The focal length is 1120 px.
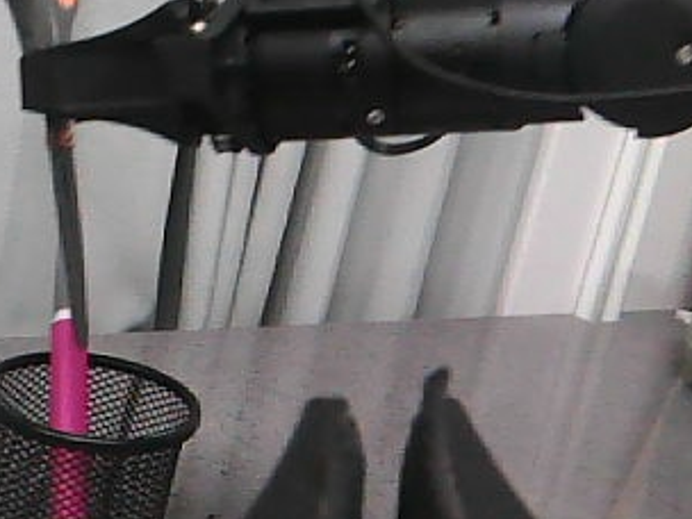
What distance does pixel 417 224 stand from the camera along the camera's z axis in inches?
39.85

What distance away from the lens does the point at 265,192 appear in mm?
909

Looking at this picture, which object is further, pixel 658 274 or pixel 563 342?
pixel 658 274

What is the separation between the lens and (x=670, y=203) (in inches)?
50.23

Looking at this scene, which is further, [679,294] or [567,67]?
[679,294]

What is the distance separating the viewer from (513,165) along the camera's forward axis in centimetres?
108.6

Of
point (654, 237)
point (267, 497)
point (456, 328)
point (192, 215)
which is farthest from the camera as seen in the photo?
point (654, 237)

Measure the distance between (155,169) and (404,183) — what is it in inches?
9.82

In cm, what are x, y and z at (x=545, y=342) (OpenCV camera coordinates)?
(19.0, 7.9, 107.6)

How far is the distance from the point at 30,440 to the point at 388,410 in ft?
1.289

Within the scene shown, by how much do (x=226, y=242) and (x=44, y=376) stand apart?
396mm

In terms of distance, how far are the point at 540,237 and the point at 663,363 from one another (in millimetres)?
172

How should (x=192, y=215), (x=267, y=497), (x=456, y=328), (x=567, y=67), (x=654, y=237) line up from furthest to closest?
(x=654, y=237), (x=456, y=328), (x=192, y=215), (x=567, y=67), (x=267, y=497)

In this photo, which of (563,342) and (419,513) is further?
(563,342)

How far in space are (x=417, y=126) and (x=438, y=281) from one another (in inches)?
26.89

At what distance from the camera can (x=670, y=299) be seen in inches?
53.13

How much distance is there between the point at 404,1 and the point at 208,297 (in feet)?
1.751

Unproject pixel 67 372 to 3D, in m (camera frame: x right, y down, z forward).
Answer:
(-0.111, 0.044, 0.460)

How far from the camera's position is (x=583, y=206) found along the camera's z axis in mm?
1176

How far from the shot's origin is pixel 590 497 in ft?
2.465

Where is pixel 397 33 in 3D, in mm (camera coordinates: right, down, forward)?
(18, -79, 386)

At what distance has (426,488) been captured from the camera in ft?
0.311

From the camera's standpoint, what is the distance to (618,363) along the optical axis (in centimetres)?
107.8
